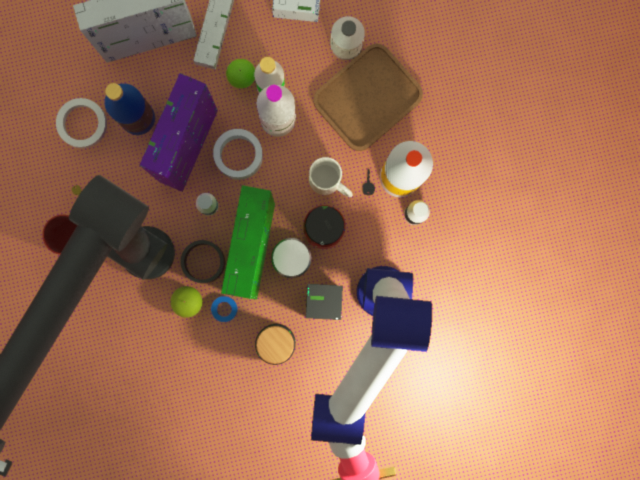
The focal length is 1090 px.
Query: I'd like the distance from the camera to the tray located at column 368, row 97.
Result: 2.37 m or so.
Query: Estimate the camera's range to the box located at column 180, row 133.
Result: Looks like 2.07 m.
Query: Quick one: depth of the bottle located at column 276, row 110?
Result: Looks like 2.14 m.
Query: is the spot at pixel column 391, row 205 closer than 5 m to the camera
True or false?
Result: true
Query: the depth at the spot at pixel column 205, row 205?
Result: The spot at pixel column 205, row 205 sits about 2.26 m away.
